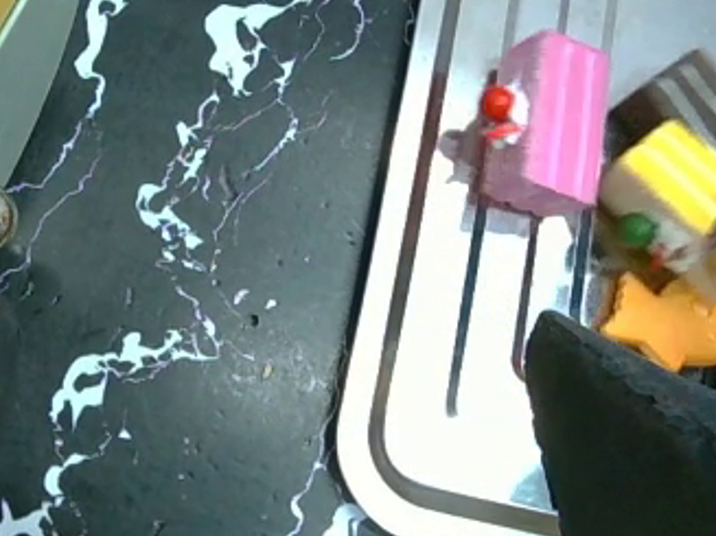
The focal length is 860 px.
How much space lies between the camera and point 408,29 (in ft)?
1.173

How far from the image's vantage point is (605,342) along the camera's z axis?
129 mm

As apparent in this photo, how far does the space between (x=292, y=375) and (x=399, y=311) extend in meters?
0.047

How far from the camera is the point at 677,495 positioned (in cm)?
9.7

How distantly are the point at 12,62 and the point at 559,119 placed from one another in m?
0.195

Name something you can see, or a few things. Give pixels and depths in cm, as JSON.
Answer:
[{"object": "orange sweet", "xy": [677, 324], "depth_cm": 33.9}, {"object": "silver tray", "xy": [414, 351], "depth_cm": 33.0}, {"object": "yellow sweet", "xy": [682, 180], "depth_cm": 33.1}, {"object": "pink sweet", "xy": [546, 121], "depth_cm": 32.2}, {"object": "brown slice", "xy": [699, 99], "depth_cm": 35.3}]

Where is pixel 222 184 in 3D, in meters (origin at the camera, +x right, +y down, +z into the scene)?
(-0.052, -0.032, 0.327)

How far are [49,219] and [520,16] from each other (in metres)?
0.214

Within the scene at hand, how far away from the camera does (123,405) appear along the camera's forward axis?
0.303 m

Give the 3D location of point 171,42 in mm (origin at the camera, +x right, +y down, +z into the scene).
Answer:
(-74, -90, 334)

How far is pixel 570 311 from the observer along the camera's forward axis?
34.8cm

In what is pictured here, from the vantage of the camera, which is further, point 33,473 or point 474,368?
point 474,368

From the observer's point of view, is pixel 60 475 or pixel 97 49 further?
pixel 97 49

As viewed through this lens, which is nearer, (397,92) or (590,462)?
(590,462)

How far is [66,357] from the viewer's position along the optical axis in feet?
0.988

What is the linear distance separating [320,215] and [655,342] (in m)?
0.135

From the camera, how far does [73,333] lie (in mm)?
303

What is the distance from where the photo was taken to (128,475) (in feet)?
0.979
